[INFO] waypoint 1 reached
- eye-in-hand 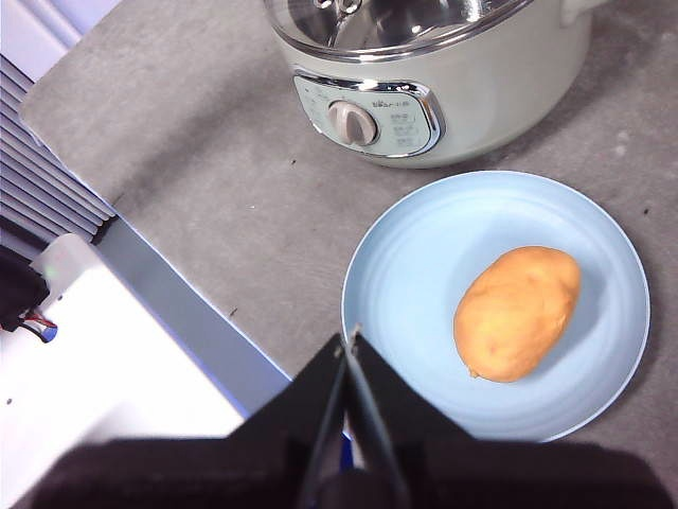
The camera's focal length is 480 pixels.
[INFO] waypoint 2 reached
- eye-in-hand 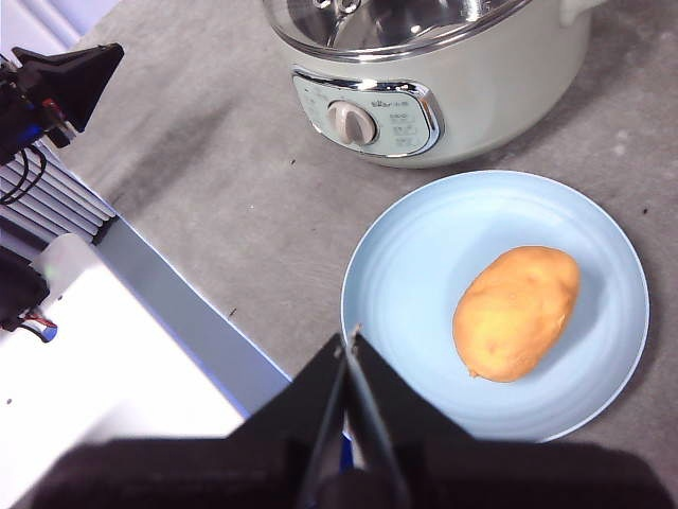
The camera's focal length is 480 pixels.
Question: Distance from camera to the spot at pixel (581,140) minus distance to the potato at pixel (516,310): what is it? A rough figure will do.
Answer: Approximately 102 mm

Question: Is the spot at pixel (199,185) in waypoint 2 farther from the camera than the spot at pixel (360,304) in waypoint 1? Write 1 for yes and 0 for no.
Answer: 1

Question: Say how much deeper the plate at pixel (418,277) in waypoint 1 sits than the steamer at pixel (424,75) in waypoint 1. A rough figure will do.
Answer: Approximately 63 mm

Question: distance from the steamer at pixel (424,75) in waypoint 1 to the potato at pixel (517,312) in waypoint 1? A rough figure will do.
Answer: Approximately 158 mm

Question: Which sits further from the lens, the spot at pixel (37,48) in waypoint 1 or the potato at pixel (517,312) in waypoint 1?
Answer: The spot at pixel (37,48) in waypoint 1

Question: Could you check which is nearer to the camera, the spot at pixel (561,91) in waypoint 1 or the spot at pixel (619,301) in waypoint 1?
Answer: The spot at pixel (619,301) in waypoint 1

